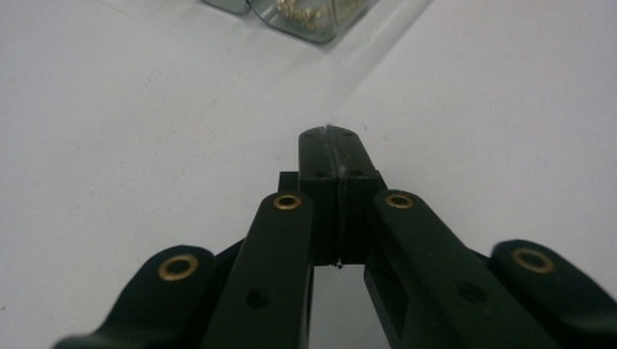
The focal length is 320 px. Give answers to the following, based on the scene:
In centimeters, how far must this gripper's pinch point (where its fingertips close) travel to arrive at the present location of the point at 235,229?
4.5

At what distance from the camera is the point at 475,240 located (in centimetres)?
10.5

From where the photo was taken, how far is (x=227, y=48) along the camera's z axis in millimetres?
176

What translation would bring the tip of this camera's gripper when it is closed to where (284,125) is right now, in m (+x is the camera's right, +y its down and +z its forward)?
(-0.016, -0.018, 0.035)

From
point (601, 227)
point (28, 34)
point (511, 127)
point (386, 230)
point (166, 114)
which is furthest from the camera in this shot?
point (28, 34)

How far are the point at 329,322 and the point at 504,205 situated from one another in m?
0.071

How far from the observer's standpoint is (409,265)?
0.060 meters

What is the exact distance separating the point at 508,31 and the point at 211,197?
0.153 m

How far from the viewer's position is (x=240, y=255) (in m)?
0.062

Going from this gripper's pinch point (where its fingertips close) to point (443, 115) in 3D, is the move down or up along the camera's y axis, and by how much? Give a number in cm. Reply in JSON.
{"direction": "up", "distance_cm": 2.0}

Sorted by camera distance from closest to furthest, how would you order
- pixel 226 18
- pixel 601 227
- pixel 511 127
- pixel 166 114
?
pixel 601 227, pixel 511 127, pixel 166 114, pixel 226 18

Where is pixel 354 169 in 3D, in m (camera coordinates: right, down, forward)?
(0.013, -0.002, 0.089)

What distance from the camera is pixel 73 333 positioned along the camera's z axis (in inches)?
4.51

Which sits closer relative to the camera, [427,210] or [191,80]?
[427,210]

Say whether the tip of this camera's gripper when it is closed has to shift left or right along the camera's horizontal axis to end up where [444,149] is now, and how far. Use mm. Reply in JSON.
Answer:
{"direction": "right", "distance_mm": 48}

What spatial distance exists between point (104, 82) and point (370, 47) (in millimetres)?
153

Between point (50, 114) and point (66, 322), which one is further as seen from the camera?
point (50, 114)

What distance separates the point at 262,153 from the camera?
5.41 inches

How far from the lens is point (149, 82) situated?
0.175m

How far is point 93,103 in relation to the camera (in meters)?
0.175

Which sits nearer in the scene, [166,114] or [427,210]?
[427,210]

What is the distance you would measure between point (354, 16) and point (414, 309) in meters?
0.151

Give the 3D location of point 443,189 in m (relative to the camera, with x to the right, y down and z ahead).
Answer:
(0.049, 0.005, 0.114)

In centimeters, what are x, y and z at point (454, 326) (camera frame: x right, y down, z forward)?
(2.1, 2.2, 4.6)

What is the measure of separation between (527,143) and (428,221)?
0.246 ft

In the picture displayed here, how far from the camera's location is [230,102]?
15.6 cm
